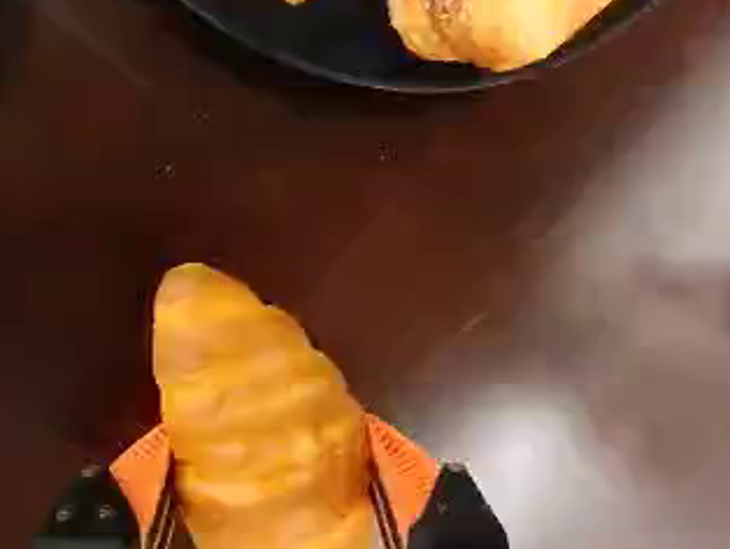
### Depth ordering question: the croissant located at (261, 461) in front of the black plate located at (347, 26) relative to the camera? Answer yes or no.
Yes.

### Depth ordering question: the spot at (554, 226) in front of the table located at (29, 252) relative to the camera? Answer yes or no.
No.

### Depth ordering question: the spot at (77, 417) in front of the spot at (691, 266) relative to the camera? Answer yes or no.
Yes.

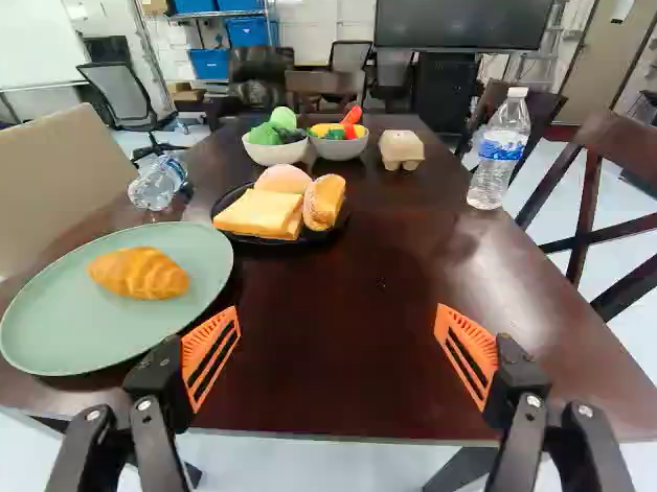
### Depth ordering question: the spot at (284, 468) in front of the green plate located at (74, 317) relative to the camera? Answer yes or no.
No.

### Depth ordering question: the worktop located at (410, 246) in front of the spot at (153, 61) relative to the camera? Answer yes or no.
Yes.

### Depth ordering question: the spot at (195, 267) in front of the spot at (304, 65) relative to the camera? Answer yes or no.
Yes.

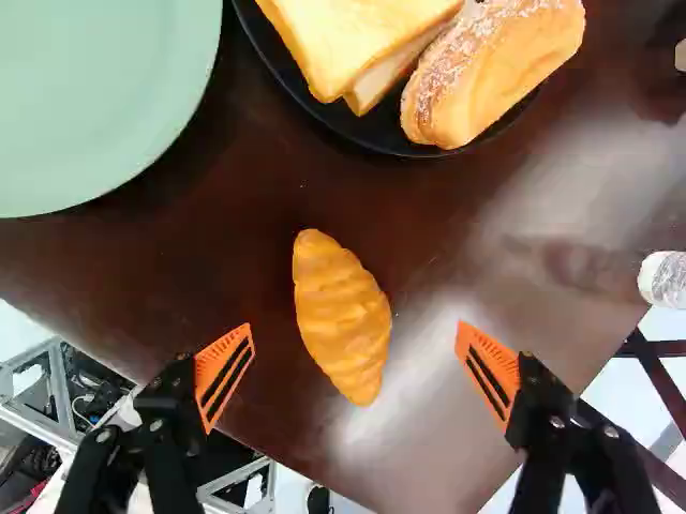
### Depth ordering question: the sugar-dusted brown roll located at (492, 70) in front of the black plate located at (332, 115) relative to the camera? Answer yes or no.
Yes.

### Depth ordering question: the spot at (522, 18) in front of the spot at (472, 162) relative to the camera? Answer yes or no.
Yes.

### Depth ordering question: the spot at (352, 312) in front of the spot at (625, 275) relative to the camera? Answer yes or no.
Yes.

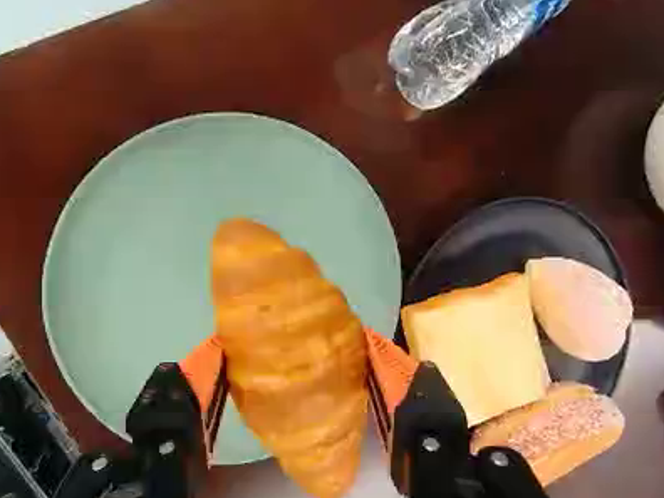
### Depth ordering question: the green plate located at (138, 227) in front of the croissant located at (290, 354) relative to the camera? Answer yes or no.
No.

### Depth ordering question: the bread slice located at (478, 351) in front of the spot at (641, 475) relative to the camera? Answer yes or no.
Yes.

